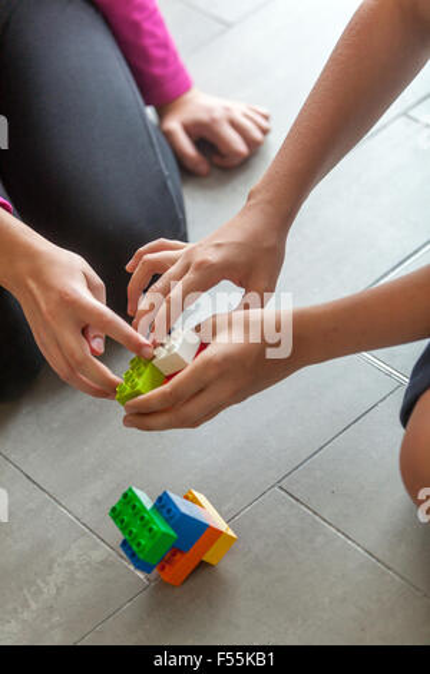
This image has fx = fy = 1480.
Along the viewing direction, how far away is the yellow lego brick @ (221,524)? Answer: 1.26 metres
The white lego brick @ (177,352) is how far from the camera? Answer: 1.16 metres
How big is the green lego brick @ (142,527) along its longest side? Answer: 0.06 metres
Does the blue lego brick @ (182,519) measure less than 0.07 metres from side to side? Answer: yes
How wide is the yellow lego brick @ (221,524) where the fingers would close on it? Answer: 0.04 metres
